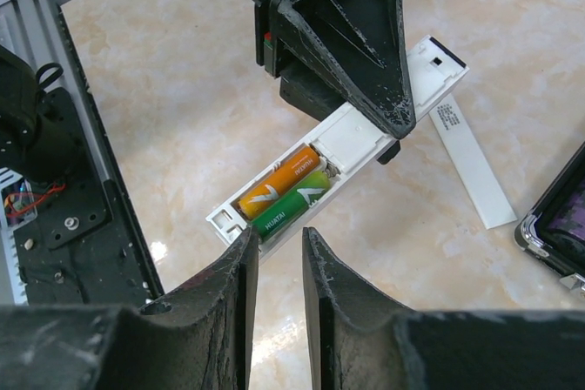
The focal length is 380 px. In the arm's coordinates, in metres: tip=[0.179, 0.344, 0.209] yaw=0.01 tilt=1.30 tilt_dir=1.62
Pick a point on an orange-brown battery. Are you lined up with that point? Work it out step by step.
Orange-brown battery: at (304, 161)
Where the gripper would land if lowered straight down: (284, 243)
Error right in the image ≈ 0.009 m
Error up in the image ≈ 0.036 m
Image right, in the arm's axes = (cos(yaw), sin(yaw)) = (cos(0.01), sin(0.01)) = (1.000, 0.010)
Image up, in the arm's axes = (-sin(yaw), cos(yaw)) = (-0.010, 1.000)
Move = error right · image right + error up · image up = 0.009 · (1.000, 0.010) + 0.036 · (-0.010, 1.000) = (0.009, 0.036) m
New position = tip + move = (0.179, 0.344) + (0.009, 0.036) = (0.188, 0.380) m
Length of the move = √(0.009² + 0.036²) = 0.037 m
Lined up (within 0.02 m)? 0.037 ≥ 0.02, so no
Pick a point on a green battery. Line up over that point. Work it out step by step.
Green battery: at (309, 190)
Where the gripper would land if lowered straight down: (284, 243)
Error right in the image ≈ 0.011 m
Error up in the image ≈ 0.023 m
Image right, in the arm's axes = (cos(yaw), sin(yaw)) = (cos(0.01), sin(0.01)) = (1.000, 0.010)
Image up, in the arm's axes = (-sin(yaw), cos(yaw)) = (-0.010, 1.000)
Move = error right · image right + error up · image up = 0.011 · (1.000, 0.010) + 0.023 · (-0.010, 1.000) = (0.011, 0.023) m
New position = tip + move = (0.179, 0.344) + (0.011, 0.023) = (0.190, 0.367) m
Length of the move = √(0.011² + 0.023²) = 0.025 m
Lined up to begin with (within 0.02 m)? 0.025 ≥ 0.02, so no
